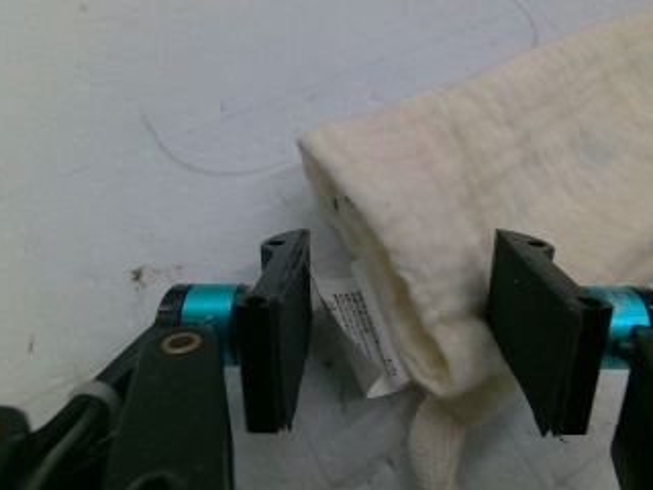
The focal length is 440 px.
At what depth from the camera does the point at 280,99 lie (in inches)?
5.71

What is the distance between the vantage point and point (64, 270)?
4.62 inches

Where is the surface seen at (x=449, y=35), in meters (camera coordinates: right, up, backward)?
(0.046, 0.077, -0.160)

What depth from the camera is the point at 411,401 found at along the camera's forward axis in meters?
0.091

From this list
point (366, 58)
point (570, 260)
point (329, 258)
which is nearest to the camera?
point (570, 260)

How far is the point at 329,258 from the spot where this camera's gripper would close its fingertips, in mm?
18

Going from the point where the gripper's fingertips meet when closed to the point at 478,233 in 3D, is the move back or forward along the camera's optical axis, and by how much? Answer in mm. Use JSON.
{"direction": "back", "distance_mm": 20}

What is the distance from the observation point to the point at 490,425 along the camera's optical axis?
91 millimetres

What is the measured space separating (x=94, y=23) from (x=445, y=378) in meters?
0.167

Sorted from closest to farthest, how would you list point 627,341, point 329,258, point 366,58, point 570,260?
point 627,341, point 570,260, point 329,258, point 366,58

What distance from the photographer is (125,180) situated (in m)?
0.130

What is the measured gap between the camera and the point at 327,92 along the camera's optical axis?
14.6 centimetres

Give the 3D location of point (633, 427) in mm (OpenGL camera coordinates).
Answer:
(44, -26, -60)

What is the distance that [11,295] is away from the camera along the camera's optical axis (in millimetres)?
114

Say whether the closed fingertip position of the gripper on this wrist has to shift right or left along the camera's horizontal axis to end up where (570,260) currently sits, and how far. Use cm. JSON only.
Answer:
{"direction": "right", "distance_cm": 3.4}

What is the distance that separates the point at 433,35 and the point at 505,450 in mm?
138

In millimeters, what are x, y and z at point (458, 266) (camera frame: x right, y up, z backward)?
(27, -4, -89)

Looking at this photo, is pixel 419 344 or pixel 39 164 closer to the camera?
pixel 419 344

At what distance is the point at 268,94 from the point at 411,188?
0.243ft

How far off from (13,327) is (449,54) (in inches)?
6.07

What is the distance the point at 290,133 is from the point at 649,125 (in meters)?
0.105

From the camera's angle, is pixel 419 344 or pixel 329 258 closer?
pixel 419 344

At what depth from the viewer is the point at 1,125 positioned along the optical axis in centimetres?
14.0

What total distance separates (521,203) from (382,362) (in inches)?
1.90

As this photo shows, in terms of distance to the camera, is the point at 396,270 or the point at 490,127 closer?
the point at 396,270

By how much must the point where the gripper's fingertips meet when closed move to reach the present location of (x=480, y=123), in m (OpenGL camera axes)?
(0.024, 0.040, -0.004)

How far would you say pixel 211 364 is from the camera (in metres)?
0.064
